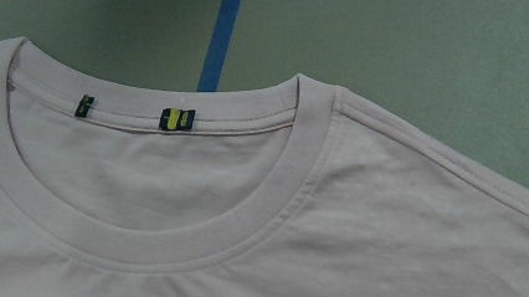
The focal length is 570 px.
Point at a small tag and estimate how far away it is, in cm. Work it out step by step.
Pixel: (174, 119)
Opposite edges: (160, 119), (193, 119)
Size in the image = 193 - 160 = 33 px
Physical size ≈ 1.6 cm
Depth = focal length × physical size / size in the image = 570 × 1.6 / 33 = 27.6 cm
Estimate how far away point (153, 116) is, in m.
0.29
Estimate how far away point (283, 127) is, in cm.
27.8
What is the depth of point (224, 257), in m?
0.26
